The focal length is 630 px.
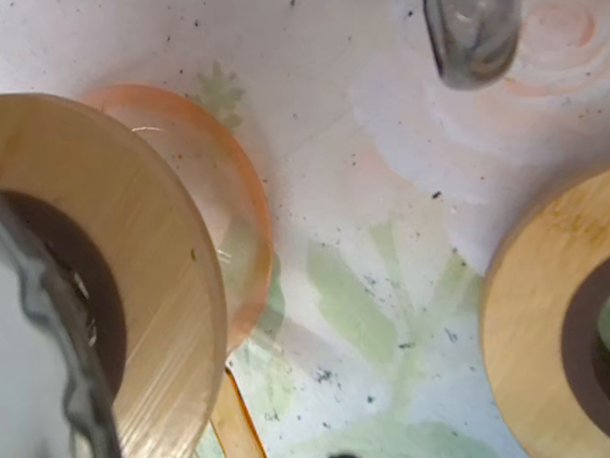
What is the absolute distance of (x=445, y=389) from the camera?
0.772ft

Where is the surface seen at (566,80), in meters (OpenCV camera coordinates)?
(0.079, -0.044, 0.209)

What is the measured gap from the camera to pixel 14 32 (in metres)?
0.227

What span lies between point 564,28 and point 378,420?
0.137 meters

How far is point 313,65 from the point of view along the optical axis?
0.216m

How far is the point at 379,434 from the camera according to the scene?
24.2cm

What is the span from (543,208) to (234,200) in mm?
97

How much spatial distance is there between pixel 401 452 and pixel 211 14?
0.524ft

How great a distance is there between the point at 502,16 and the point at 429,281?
110mm

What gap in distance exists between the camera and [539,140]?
8.41 inches

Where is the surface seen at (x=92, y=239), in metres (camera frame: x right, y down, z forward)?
(-0.047, 0.002, 0.132)

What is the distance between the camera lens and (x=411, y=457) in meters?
0.242

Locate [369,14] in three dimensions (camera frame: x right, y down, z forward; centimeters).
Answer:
(2.0, -6.8, 21.0)

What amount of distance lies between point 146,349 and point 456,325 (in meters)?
0.125

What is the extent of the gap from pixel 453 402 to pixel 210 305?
12.8 centimetres

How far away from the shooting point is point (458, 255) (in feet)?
0.737

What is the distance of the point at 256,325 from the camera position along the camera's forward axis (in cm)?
23.8

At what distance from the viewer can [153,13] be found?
21.8 centimetres
